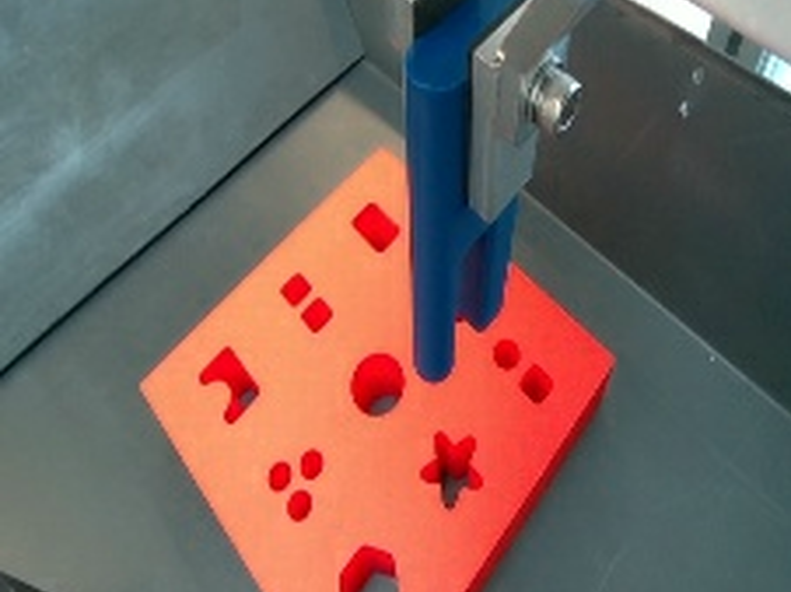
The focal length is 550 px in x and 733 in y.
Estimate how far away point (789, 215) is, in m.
0.35
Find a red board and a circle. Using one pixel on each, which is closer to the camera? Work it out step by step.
Red board: at (299, 411), depth ≈ 35.6 cm
Circle: at (379, 383), depth ≈ 39.5 cm
Depths: 35.6 < 39.5
Closer: red board
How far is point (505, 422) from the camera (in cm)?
34.7
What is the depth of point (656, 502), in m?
0.37
